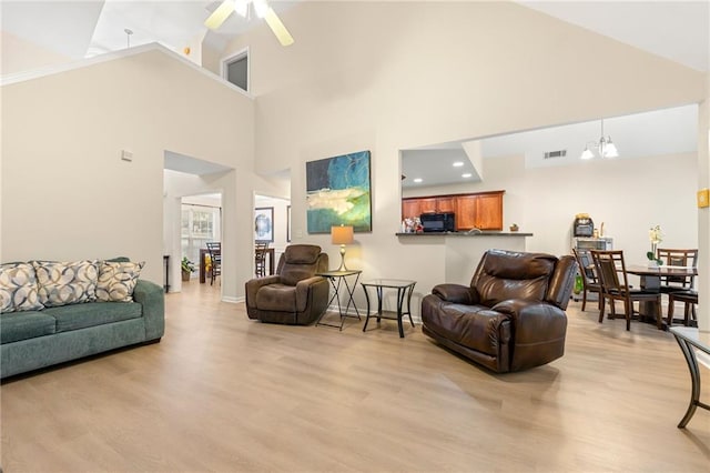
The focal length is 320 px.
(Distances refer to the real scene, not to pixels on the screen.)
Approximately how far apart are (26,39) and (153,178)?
10.2 feet

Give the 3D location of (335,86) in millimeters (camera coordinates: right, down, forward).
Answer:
(-296, -2294, 4836)

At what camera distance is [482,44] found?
3768mm

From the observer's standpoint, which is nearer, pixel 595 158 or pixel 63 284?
pixel 63 284

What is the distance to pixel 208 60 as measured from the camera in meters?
6.32

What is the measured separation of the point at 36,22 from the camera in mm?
4301

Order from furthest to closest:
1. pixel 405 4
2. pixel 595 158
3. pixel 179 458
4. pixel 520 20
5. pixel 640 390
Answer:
1. pixel 595 158
2. pixel 405 4
3. pixel 520 20
4. pixel 640 390
5. pixel 179 458

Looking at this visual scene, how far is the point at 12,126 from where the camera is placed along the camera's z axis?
121 inches

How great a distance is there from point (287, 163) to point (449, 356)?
3.89 metres

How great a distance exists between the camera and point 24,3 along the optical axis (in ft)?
12.9

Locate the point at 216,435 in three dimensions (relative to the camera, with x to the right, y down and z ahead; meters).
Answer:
(-0.76, 1.09, 1.74)

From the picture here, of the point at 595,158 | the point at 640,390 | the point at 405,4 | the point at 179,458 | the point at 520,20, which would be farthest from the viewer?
the point at 595,158

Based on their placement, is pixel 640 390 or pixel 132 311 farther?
pixel 132 311

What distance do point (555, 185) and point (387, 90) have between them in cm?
460

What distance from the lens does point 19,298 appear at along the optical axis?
8.58 ft

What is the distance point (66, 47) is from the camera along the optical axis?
497 cm

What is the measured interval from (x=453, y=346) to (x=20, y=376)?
11.5 feet

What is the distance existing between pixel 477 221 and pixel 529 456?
19.9 ft

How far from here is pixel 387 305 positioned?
14.5 ft

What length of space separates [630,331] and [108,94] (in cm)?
680

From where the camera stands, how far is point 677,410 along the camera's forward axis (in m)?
2.00

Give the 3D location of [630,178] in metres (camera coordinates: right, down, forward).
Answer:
(5.26, -1.11, 6.04)

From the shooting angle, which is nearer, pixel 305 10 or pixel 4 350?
pixel 4 350
